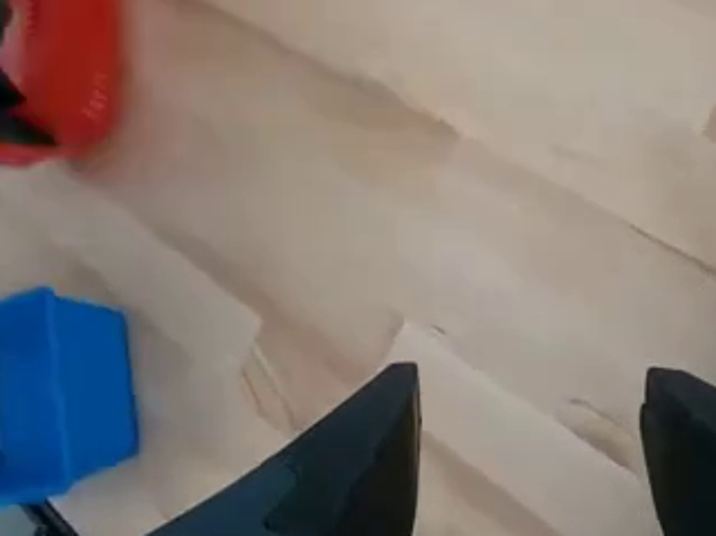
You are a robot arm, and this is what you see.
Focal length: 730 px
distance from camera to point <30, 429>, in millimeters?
roughly 517 mm
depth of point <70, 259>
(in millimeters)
roughly 514 mm
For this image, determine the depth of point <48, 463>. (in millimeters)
roughly 502 mm
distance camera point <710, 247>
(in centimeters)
roughly 28.4 cm
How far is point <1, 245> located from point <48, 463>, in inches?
roughly 6.3 in
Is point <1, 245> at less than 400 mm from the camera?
no
